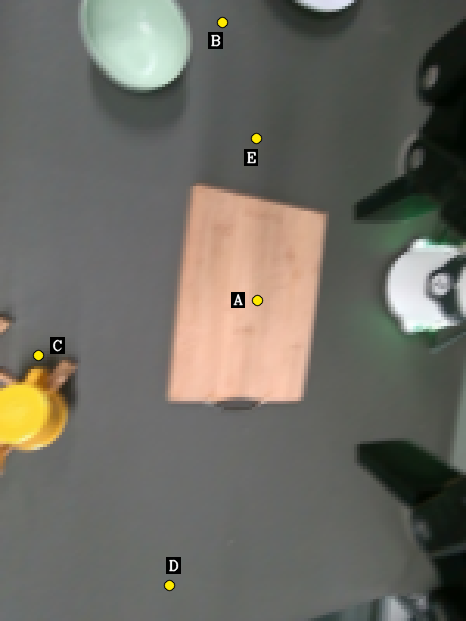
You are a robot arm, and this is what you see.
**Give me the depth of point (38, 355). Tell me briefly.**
51.6 cm.

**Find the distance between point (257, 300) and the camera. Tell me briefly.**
Depth: 61.8 cm.

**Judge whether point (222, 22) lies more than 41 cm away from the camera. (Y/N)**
Y.

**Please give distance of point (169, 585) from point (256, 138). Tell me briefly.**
74.7 cm

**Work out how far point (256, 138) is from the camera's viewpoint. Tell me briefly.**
Maybe 60.6 cm.

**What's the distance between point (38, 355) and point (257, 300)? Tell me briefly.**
Around 33.4 cm.

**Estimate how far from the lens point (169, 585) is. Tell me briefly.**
Around 61.5 cm.

